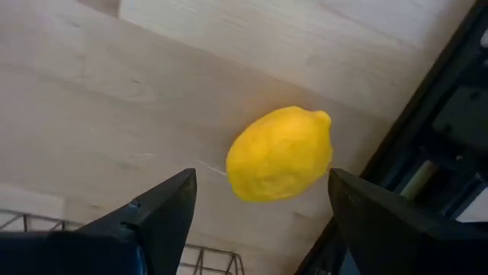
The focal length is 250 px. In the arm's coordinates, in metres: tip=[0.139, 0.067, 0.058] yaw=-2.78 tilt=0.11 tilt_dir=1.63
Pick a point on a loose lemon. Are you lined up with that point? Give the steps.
Loose lemon: pixel (281, 155)
Where the gripper would land: (265, 153)
Error right in the picture ≈ 0.008 m
Error up in the picture ≈ 0.000 m
Picture right, in the arm's axes = (cos(yaw), sin(yaw)) = (cos(-2.78), sin(-2.78)) = (-0.935, -0.354)
Picture up, in the arm's axes = (-sin(yaw), cos(yaw)) = (0.354, -0.935)
Move = error right × picture right + error up × picture up = 0.008 × (-0.935, -0.354) + 0.000 × (0.354, -0.935) = (-0.007, -0.003) m
Goal = tip + move = (0.139, 0.067) + (-0.007, -0.003) = (0.132, 0.064) m
Length of the move = √((-0.007)² + (-0.003)²) = 0.008 m
Lined up (within 0.02 m)? 0.008 < 0.02, so yes
